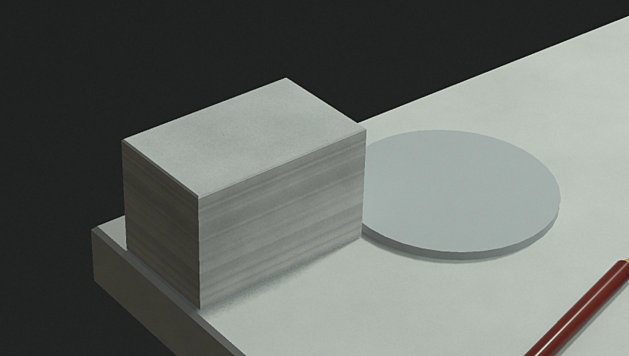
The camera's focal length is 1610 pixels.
Estimate depth: the coaster located at (456, 195).
67.8 cm.
How much distance separates the camera from the spot at (234, 12)?
263.6 cm.
Taking the block located at (243, 190) as the reference, how far behind it is the spot at (219, 99) in depth?
180.4 cm.
Distance of the coaster located at (456, 195) relative to the block located at (243, 190)?
11.6 cm.
Given 90 cm, is the spot at (334, 185) nearer the camera than that? Return a boolean.
True
